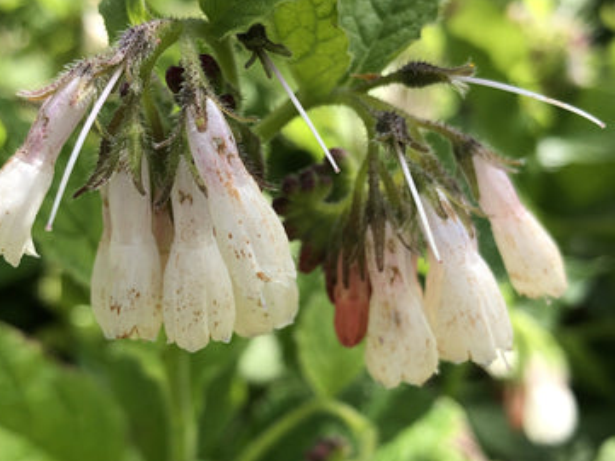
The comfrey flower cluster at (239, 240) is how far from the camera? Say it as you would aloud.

Nine centimetres

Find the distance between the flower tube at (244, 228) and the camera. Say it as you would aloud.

Nine centimetres

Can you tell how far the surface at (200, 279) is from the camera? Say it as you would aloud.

Nine centimetres

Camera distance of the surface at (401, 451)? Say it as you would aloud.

Sixteen centimetres

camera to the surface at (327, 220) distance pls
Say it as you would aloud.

Eleven centimetres

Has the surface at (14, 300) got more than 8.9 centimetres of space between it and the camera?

Yep

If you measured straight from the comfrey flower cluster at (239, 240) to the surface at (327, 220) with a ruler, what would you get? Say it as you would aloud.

Two centimetres

